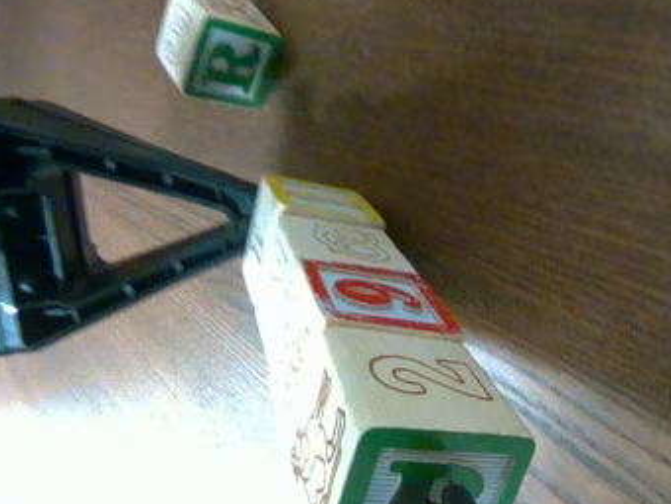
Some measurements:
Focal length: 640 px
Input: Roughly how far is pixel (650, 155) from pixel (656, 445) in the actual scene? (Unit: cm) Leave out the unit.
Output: 5.9
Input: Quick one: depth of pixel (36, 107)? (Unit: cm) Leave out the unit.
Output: 19.7
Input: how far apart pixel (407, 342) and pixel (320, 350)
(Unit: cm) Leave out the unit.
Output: 1.6
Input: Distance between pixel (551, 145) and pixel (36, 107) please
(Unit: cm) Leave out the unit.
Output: 14.5
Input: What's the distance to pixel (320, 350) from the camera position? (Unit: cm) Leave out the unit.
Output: 11.2
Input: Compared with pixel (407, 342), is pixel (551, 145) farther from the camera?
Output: yep
